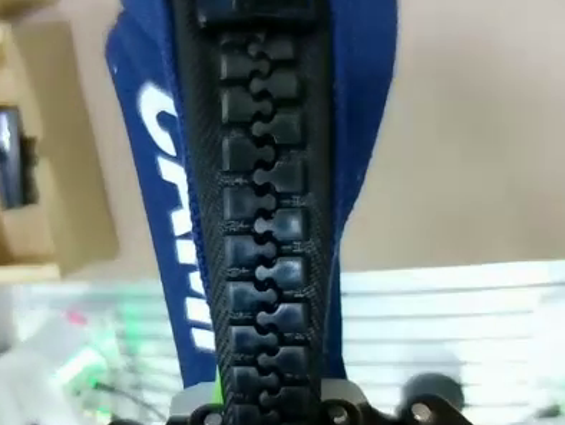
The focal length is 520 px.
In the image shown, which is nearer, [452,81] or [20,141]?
[452,81]

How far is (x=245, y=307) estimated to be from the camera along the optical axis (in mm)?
80

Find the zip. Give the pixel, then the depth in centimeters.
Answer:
[251,231], 7.7 centimeters

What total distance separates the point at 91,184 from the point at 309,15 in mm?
462

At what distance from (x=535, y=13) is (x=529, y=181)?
0.402 feet

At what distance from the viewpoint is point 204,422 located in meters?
0.102

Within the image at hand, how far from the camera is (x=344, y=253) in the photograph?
433mm

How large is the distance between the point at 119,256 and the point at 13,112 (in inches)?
7.73

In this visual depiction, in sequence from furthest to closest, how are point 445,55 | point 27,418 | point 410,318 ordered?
1. point 27,418
2. point 410,318
3. point 445,55

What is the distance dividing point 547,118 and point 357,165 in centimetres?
31.1

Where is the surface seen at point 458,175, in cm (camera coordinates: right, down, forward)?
(13.3, -2.8, 38.1)

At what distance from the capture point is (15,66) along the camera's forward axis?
415 mm

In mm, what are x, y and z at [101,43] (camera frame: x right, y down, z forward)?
(-173, -165, 468)

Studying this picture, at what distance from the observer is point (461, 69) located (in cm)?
36.0

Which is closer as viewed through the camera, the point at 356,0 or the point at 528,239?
the point at 356,0

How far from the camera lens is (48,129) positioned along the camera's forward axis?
0.440 m

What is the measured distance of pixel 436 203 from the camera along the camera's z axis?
39.3 centimetres

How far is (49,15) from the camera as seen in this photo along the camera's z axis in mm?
481
